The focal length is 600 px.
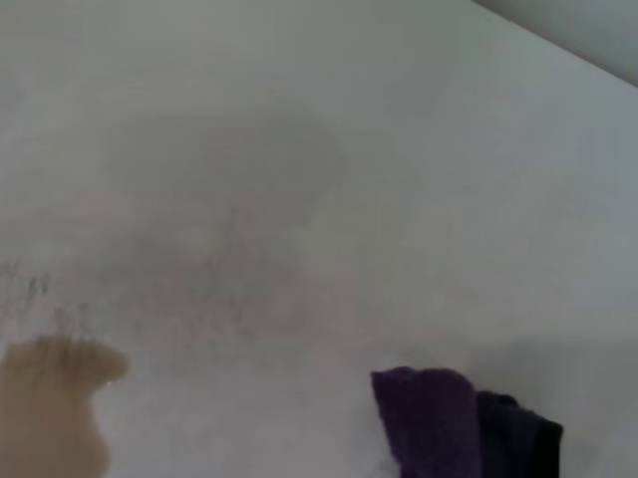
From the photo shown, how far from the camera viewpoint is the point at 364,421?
0.265 m

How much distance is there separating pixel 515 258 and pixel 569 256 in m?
0.028

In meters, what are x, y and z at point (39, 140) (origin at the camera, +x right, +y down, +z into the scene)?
(-0.135, -0.047, 0.287)

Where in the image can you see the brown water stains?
(50, 408)

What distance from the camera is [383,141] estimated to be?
1.016 ft

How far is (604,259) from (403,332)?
111mm

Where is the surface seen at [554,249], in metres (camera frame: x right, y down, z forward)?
(0.114, 0.005, 0.304)

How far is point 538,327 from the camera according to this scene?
290 mm

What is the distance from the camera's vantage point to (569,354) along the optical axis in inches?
11.34

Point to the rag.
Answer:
(439,423)

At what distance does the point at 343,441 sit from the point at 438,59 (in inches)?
8.04

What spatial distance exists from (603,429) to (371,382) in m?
0.110

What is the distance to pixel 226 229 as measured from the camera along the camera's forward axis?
11.22 inches

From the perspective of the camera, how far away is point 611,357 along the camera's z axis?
290mm

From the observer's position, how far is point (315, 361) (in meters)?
0.272

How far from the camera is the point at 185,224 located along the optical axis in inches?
11.15
